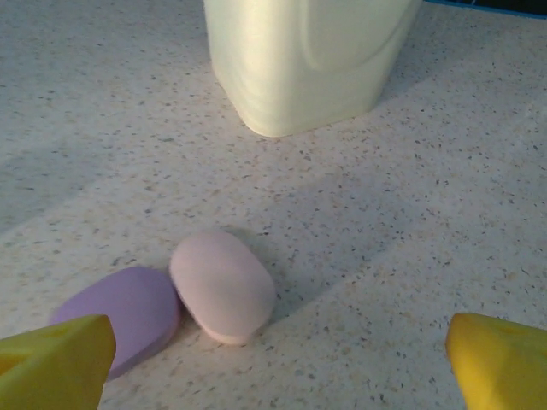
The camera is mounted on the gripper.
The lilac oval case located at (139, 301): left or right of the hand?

left

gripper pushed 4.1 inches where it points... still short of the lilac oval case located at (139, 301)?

nope

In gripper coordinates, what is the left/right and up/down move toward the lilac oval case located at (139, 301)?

2.5 inches left, 1.3 inches down

